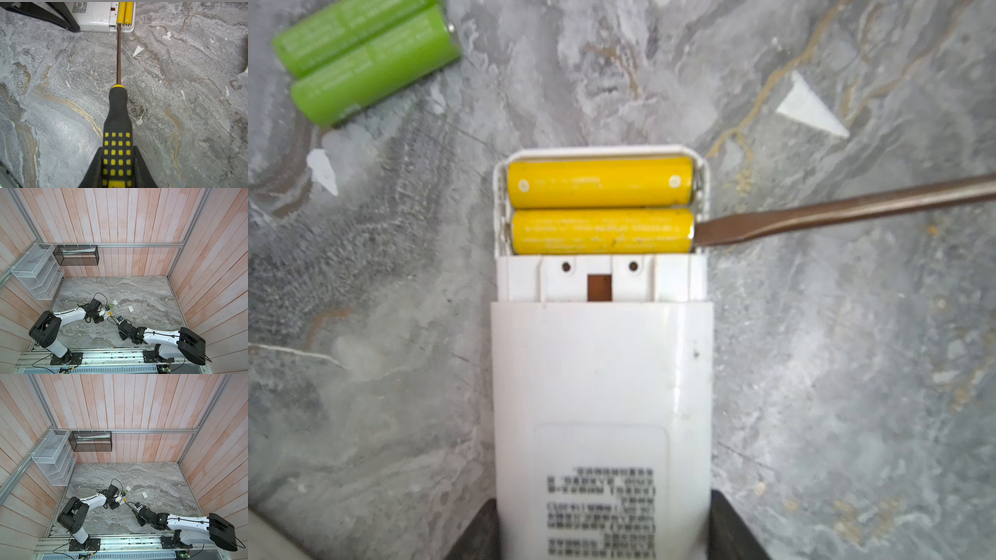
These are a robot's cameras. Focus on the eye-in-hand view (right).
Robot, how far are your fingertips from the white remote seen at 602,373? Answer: 1.7 in
